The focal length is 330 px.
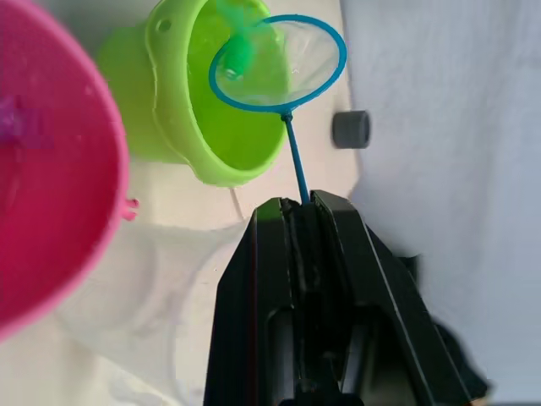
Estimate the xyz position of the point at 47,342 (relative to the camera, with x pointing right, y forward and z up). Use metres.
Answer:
(-0.129, 0.188, -0.082)

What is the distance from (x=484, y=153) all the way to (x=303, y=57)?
53.3cm

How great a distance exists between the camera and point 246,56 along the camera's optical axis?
0.195m

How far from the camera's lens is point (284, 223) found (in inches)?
2.79

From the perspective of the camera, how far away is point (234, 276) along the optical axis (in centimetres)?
6.4

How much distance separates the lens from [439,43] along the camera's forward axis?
1.707 ft

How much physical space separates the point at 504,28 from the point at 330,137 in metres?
0.291

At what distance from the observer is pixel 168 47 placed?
157 millimetres

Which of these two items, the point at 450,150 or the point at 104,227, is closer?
the point at 104,227

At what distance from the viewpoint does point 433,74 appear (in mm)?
554

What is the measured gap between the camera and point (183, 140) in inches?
6.80

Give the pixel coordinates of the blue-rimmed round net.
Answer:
(279,63)

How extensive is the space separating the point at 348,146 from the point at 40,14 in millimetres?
508

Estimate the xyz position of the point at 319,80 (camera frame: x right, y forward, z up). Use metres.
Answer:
(0.026, 0.178, 0.065)

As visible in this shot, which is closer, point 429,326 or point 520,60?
point 429,326

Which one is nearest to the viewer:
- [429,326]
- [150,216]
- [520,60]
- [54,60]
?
[429,326]

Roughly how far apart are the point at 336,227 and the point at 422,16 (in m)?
0.582

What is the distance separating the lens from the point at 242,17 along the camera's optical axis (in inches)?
7.84
